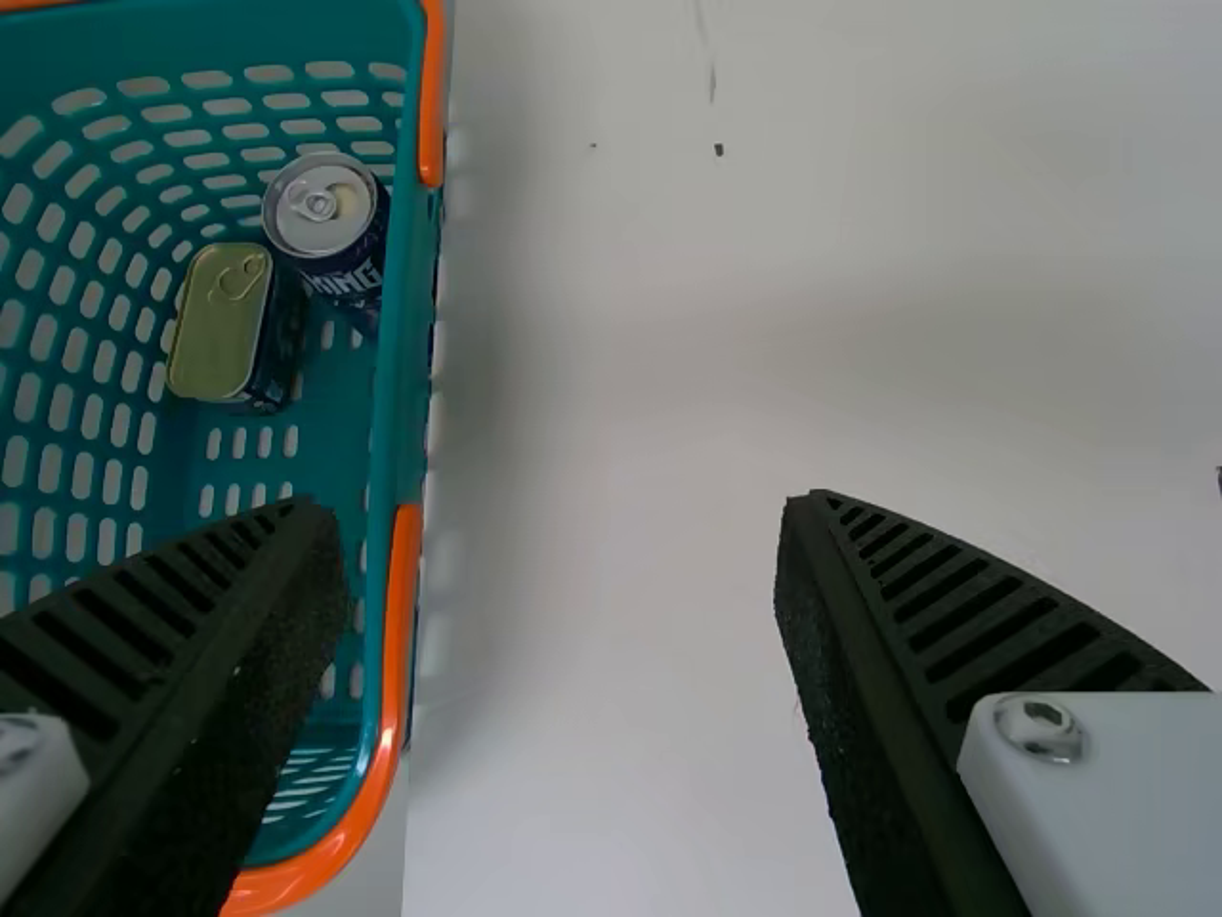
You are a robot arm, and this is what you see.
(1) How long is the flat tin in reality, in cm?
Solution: The longest visible dimension of the flat tin is 10.1 centimetres.
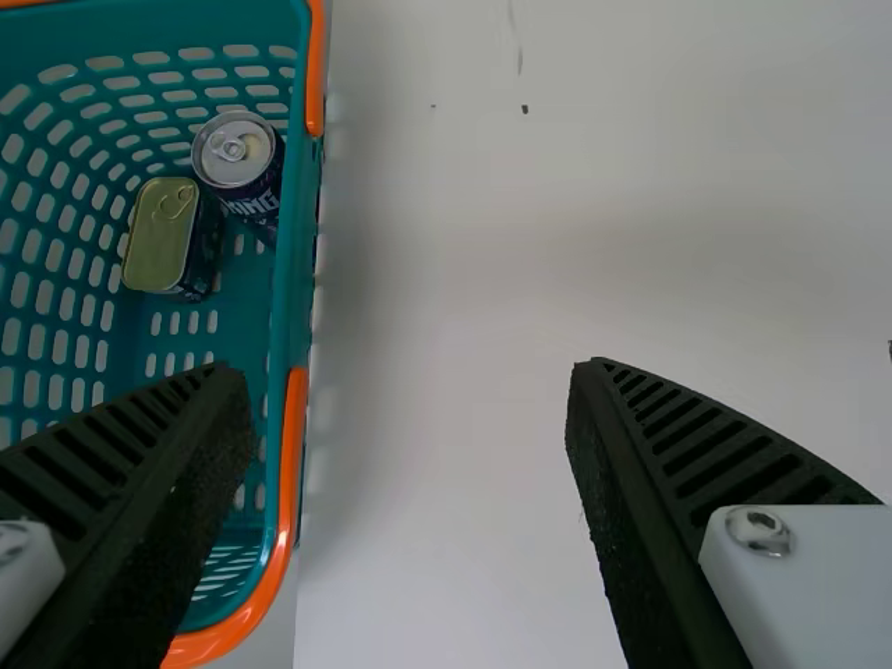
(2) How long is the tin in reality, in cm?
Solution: The longest visible dimension of the tin is 10.2 centimetres.
